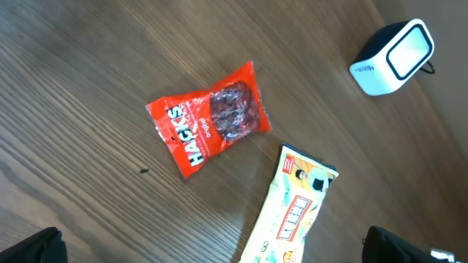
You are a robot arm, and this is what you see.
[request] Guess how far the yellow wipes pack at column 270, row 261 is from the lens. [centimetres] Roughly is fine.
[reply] I'd say 51 cm.
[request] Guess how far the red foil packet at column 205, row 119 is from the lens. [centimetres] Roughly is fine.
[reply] I'd say 41 cm.
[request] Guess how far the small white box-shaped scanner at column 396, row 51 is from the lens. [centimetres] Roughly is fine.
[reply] I'd say 52 cm.
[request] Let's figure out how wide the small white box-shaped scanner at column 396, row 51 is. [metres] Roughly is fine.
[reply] 0.10 m or so.
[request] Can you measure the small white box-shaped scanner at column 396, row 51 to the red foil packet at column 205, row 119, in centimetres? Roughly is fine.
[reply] About 37 cm apart.
